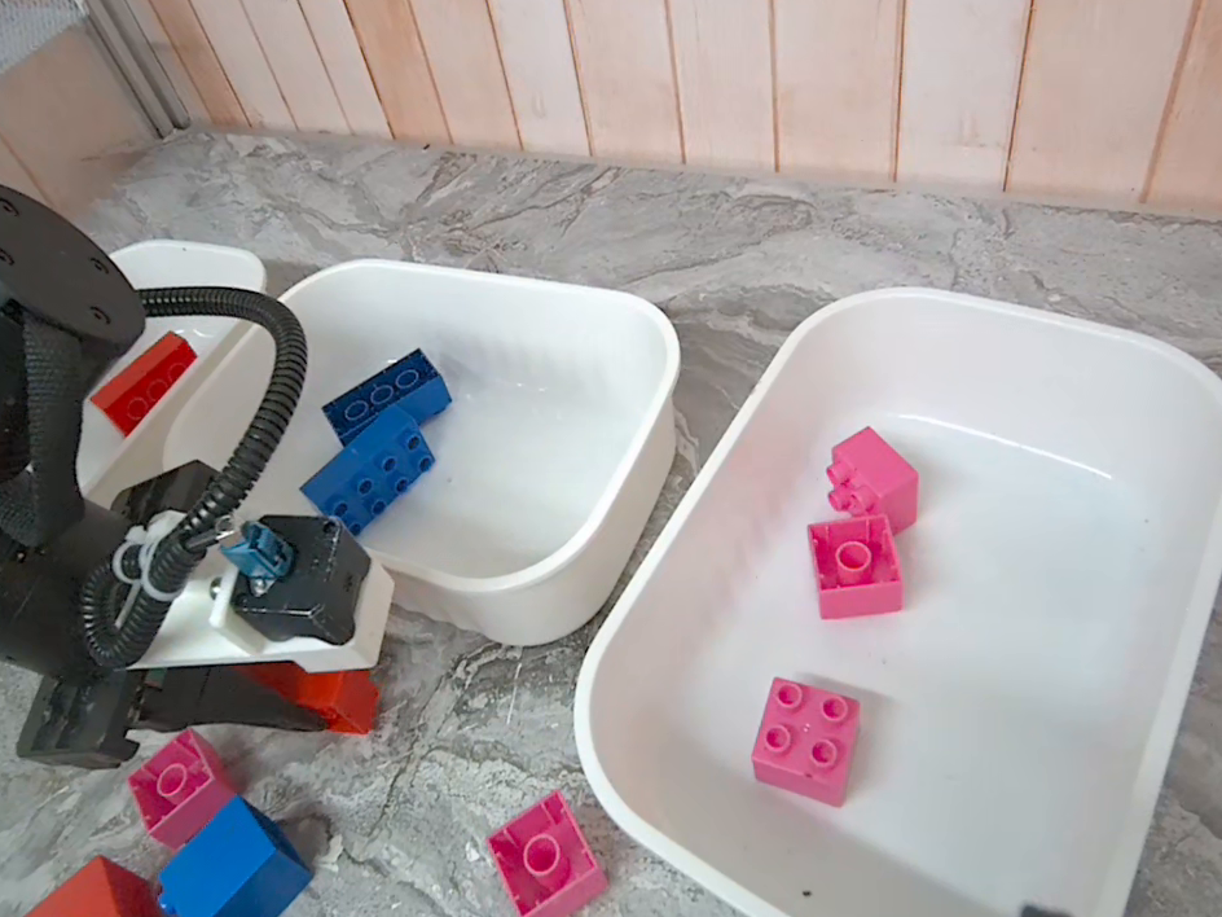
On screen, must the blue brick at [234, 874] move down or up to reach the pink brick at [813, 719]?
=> up
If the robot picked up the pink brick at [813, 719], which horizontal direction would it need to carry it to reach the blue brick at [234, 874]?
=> left
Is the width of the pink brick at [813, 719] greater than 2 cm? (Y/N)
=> Y.
